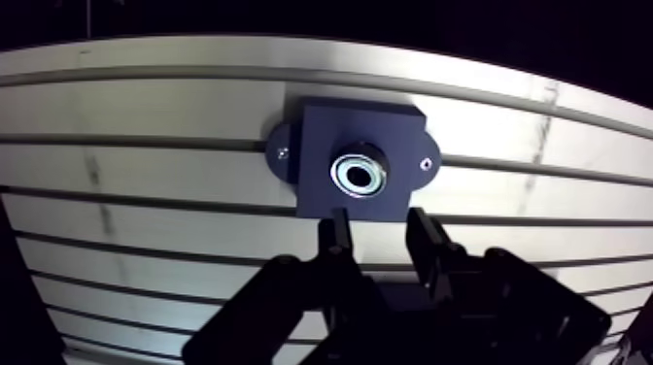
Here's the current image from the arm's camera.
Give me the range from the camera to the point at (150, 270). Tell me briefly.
Looks like 29.9 cm.
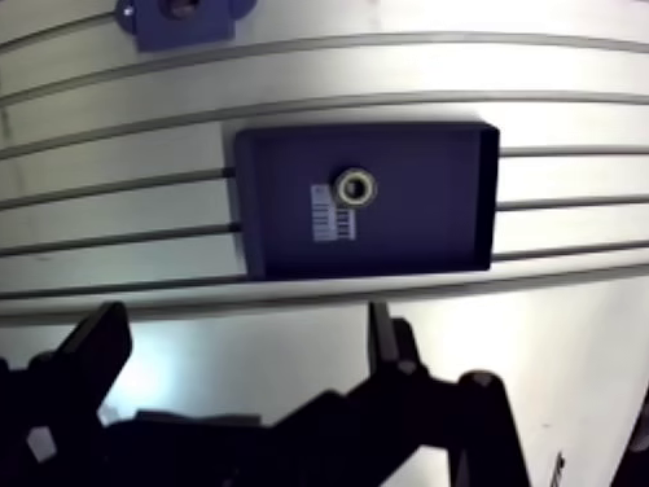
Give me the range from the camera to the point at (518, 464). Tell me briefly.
Looks like 8.7 cm.
